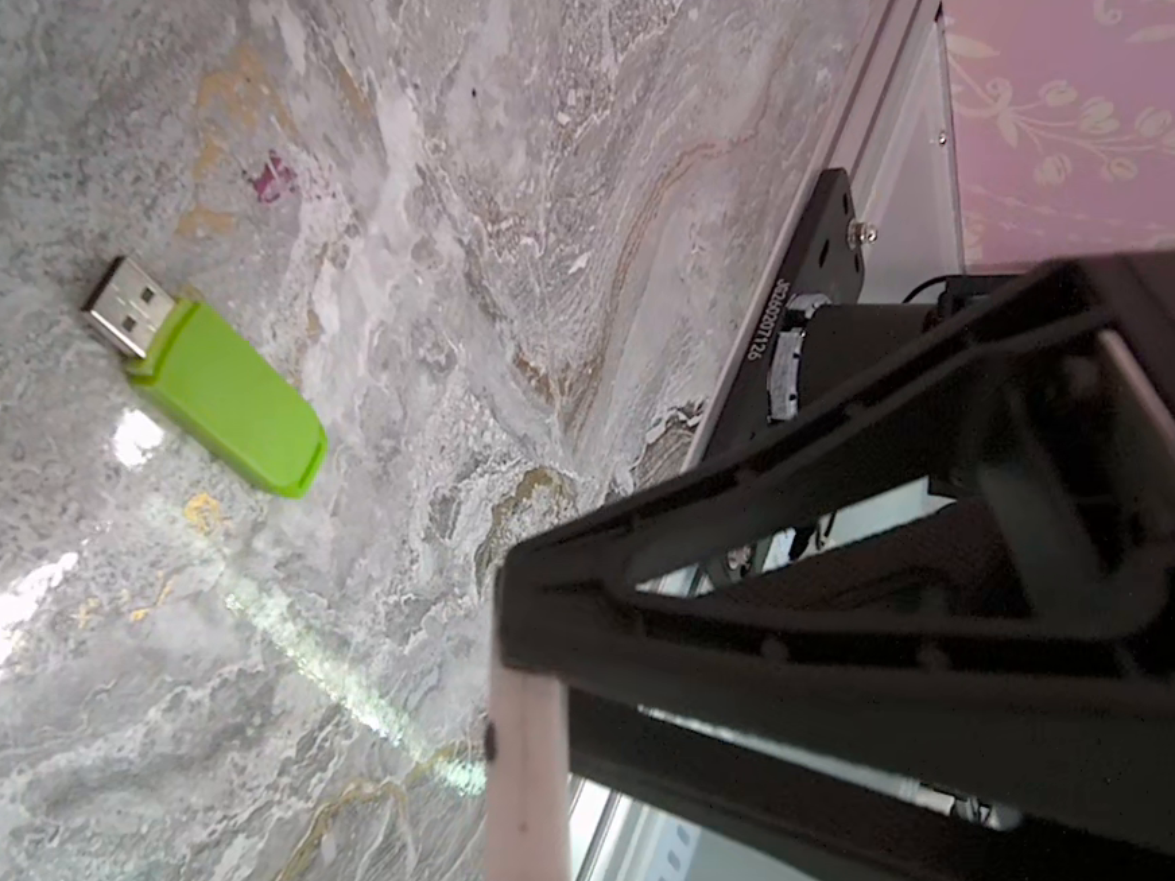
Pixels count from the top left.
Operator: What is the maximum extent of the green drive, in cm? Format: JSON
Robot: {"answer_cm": 5.4}
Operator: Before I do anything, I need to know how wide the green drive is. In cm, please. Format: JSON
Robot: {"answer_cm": 2.0}
